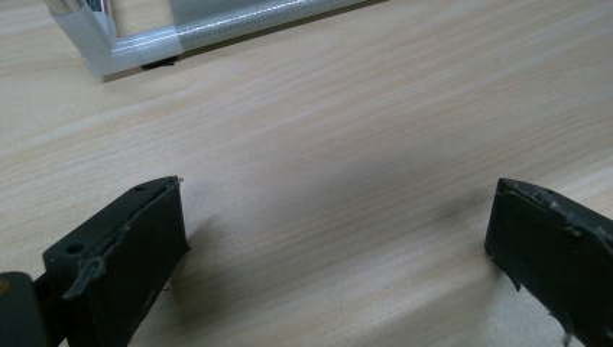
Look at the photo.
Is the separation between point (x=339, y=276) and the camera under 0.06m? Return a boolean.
false
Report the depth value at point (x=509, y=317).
0.090m
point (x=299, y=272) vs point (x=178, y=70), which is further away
point (x=178, y=70)
